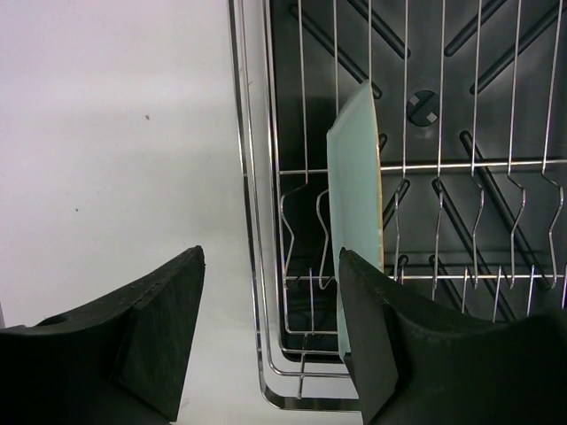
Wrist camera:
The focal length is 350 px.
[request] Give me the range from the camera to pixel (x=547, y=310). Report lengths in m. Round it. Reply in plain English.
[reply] Roughly 0.36m.
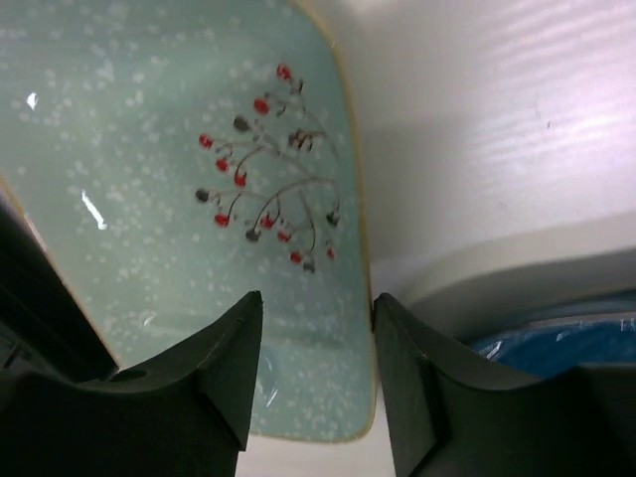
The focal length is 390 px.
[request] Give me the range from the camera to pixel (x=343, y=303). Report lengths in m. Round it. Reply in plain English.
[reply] Roughly 0.16m.
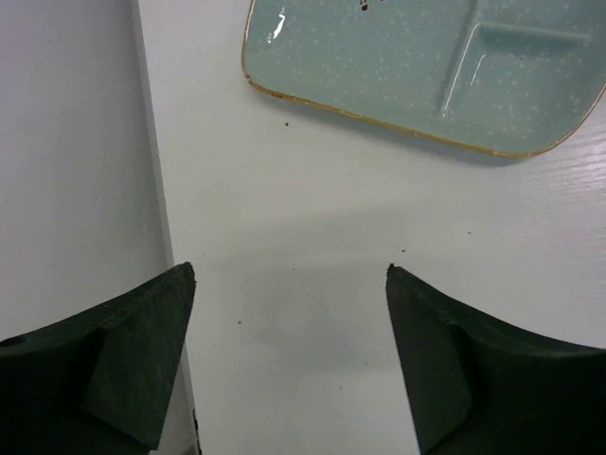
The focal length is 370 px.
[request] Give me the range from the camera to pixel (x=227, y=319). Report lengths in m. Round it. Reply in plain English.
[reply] Roughly 0.32m.
